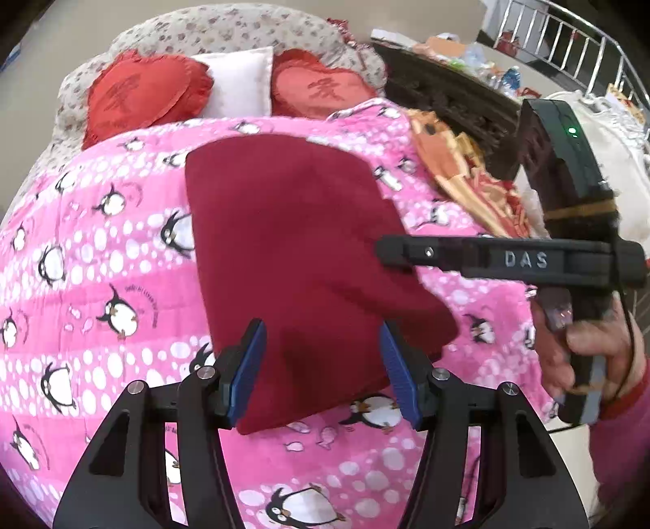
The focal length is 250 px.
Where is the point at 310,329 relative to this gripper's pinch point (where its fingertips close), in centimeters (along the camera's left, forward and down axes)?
(0.7, 3.1, 0.7)

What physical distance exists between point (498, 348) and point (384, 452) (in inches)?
8.17

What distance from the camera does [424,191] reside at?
18.33 inches

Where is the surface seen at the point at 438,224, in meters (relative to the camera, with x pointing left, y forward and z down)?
(-0.189, 0.373, -0.069)

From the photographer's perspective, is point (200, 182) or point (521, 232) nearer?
point (200, 182)

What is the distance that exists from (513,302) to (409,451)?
26.8 cm

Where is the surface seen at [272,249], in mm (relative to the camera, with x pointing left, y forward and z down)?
(36, 182, -12)

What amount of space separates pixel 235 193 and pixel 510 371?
386mm

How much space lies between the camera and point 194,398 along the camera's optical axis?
6.2 centimetres

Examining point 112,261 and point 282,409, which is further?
point 112,261

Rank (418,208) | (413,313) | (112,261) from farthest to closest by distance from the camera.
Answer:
(418,208)
(112,261)
(413,313)

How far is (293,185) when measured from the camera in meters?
0.202

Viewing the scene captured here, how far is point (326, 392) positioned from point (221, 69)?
2.640 ft

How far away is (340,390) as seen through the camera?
154 mm

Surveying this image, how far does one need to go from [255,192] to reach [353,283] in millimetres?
106

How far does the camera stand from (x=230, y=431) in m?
0.156

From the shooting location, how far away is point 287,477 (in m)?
0.143

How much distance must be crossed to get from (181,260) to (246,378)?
0.185 metres

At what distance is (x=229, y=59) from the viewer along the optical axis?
534 millimetres

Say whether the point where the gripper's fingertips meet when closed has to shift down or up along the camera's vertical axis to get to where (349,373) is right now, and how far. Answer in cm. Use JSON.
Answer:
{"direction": "down", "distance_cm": 3.7}

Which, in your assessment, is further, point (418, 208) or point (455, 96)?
point (455, 96)

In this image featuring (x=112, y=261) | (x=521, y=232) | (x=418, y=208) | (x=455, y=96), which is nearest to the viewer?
(x=112, y=261)

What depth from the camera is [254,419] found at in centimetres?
14.8

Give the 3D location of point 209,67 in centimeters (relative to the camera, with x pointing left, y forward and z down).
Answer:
(32.4, 49.4, -56.8)

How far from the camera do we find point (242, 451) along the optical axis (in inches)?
5.85

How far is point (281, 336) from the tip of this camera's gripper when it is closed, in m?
0.040

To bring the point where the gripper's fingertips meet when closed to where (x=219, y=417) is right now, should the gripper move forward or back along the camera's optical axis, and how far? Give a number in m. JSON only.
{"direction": "back", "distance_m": 0.068}
